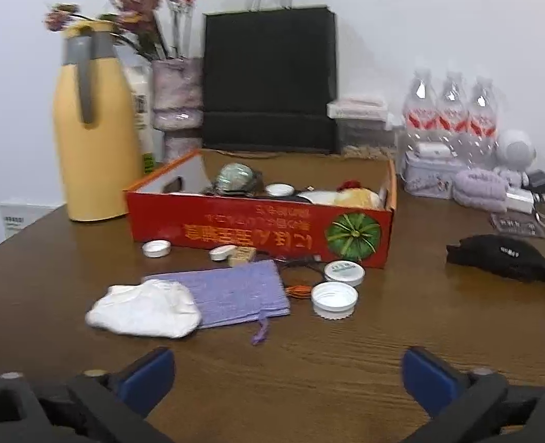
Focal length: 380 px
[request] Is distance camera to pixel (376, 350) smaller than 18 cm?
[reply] no
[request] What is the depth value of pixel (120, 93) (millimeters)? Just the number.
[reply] 526
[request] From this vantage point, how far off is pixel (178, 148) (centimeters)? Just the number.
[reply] 76.9
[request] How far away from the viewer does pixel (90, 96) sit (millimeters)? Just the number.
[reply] 469
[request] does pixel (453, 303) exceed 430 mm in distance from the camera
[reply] no
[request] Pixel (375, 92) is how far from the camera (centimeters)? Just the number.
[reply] 71.5
